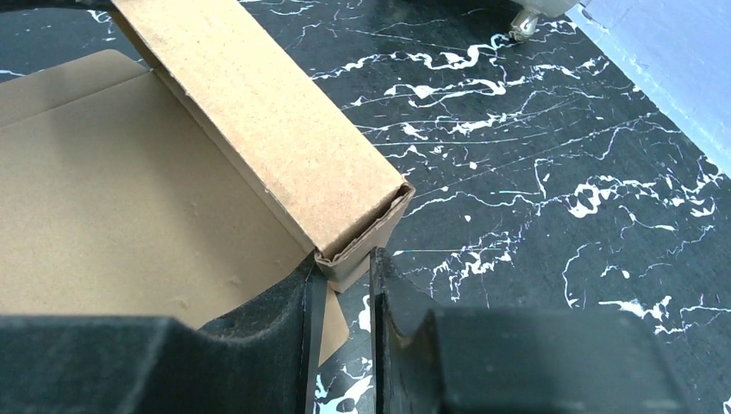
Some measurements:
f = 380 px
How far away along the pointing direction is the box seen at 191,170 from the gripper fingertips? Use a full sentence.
Looking down the gripper's axis, the fingertips are behind the box seen at 191,170 by 3.3 in.
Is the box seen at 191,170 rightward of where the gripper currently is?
no
